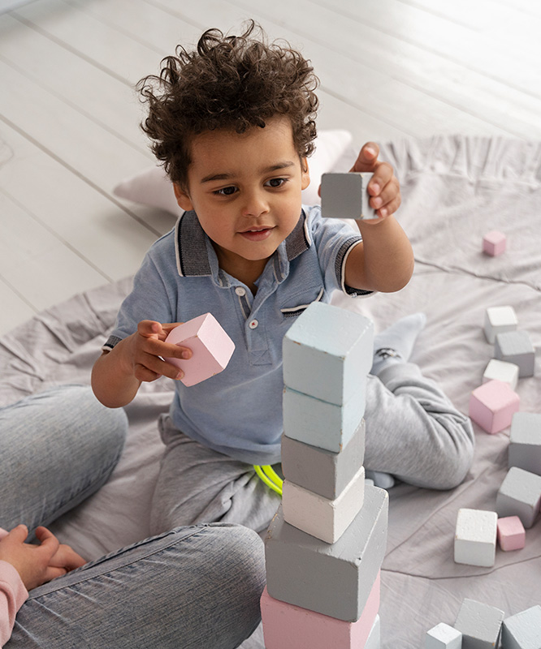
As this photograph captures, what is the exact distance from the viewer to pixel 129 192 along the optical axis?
6.56 ft

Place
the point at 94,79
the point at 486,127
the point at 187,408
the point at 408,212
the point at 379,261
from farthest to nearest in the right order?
the point at 94,79, the point at 486,127, the point at 408,212, the point at 187,408, the point at 379,261

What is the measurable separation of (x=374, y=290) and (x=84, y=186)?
1.32m

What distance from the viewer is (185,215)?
1120 mm

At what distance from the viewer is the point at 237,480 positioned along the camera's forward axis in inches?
48.8

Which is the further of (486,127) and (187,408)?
(486,127)

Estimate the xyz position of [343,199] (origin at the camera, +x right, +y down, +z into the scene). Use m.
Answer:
(0.07, -0.12, 0.81)

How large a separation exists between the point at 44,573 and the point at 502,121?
165 cm

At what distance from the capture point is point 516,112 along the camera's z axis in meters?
2.21

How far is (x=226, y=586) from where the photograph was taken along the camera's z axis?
1055mm

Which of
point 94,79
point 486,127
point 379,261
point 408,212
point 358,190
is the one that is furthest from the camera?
point 94,79

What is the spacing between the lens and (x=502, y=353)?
1466mm

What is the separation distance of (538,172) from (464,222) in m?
0.25

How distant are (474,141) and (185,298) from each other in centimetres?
118

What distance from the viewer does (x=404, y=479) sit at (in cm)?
131

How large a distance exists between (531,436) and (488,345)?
0.97ft

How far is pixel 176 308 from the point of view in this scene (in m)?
1.12

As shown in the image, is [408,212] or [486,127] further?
[486,127]

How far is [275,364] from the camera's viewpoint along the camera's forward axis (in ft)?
3.67

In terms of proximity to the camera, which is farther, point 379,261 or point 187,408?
point 187,408

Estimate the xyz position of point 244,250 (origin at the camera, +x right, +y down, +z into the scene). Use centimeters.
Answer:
(-3, -9, 100)

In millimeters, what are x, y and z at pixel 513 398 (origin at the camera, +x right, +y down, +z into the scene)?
(408, 125, 1376)

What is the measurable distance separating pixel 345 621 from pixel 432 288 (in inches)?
35.4
